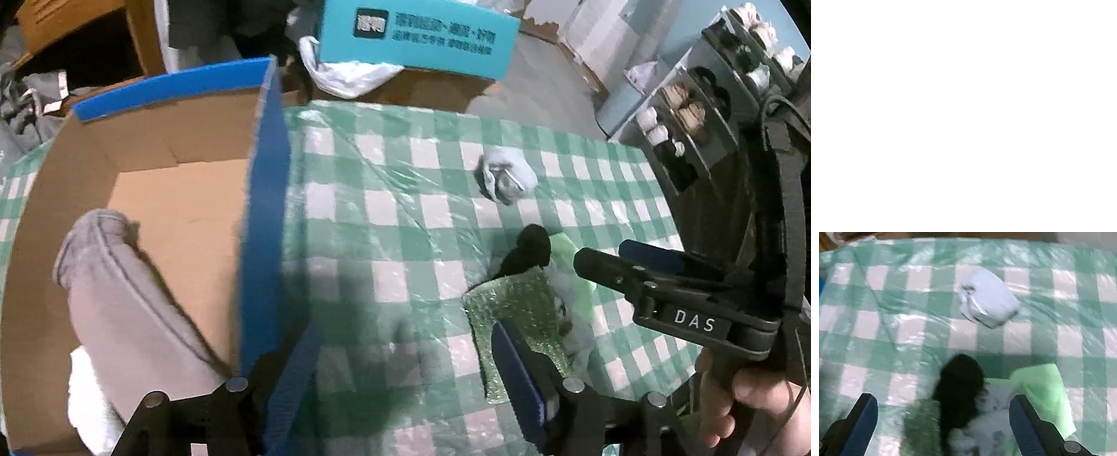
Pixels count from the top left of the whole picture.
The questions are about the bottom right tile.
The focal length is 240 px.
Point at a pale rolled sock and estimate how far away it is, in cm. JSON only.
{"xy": [988, 302], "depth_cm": 22.0}
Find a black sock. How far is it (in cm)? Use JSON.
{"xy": [959, 386], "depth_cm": 18.8}
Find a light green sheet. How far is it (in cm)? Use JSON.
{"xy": [1044, 390], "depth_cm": 21.6}
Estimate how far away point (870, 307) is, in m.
0.283
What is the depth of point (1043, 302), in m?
0.254
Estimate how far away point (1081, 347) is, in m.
0.231
